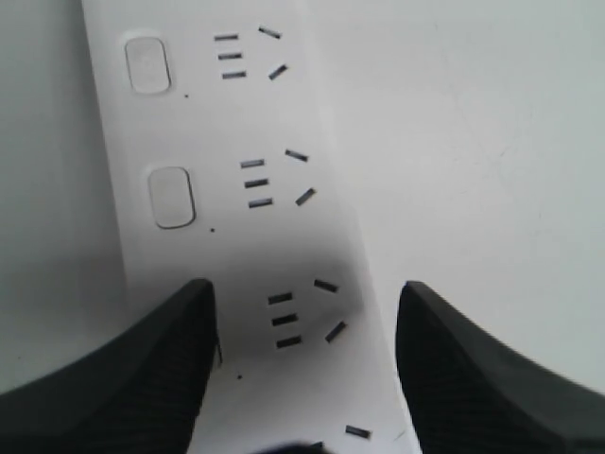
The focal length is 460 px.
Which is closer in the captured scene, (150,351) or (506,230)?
(150,351)

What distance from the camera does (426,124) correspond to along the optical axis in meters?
0.200

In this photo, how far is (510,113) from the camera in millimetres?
210

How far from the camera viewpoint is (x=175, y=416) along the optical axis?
0.088 metres

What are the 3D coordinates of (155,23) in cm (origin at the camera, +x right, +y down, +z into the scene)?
(-4.6, -5.8, 14.7)

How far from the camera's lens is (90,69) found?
6.64 inches

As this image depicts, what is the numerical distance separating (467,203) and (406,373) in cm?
10.5

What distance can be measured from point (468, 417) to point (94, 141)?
0.145 meters

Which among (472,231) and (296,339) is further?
(472,231)

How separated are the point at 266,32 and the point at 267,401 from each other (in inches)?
4.57

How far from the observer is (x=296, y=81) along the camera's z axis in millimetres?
154

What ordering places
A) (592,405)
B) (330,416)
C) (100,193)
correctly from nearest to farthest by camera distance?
1. (592,405)
2. (330,416)
3. (100,193)

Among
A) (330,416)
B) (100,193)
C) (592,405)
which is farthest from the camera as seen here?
(100,193)

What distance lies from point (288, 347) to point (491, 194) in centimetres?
11.5

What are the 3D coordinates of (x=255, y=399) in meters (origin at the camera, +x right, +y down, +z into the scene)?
(-0.013, 0.055, 0.134)

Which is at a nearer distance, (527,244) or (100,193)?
(100,193)

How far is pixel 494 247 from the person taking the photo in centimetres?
19.6

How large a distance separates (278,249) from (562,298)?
13.3 centimetres

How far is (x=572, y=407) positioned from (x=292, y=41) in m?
0.131

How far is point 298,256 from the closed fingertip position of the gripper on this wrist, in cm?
3.1

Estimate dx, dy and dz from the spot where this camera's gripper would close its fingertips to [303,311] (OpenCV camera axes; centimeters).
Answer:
(-0.1, -0.2, 2.2)

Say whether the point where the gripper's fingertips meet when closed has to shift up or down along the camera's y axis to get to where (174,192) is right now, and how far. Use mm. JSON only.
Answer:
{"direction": "up", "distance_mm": 38}

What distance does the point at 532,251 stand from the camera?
0.200m

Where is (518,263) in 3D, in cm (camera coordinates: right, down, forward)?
(9.1, 2.4, 19.7)

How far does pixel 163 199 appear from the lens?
138 millimetres

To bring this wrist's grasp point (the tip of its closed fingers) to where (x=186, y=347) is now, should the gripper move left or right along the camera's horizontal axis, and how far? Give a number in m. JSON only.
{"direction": "left", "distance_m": 0.025}

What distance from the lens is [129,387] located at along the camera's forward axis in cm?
6.7
